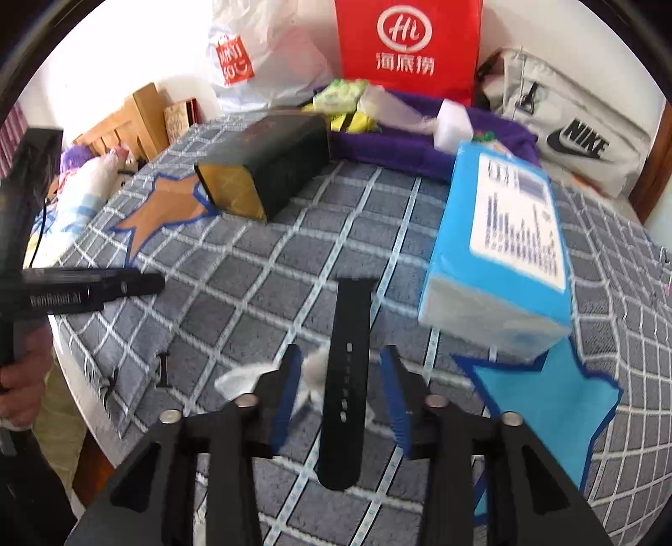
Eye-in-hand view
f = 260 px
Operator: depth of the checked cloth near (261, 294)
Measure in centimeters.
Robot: 17.6 cm
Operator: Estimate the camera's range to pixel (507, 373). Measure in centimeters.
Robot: 13.1 cm
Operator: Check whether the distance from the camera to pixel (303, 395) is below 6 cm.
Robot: no
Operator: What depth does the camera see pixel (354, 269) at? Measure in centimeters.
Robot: 18.3 cm
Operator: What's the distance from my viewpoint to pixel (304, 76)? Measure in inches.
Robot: 13.1 in
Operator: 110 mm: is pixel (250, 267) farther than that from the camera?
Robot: yes
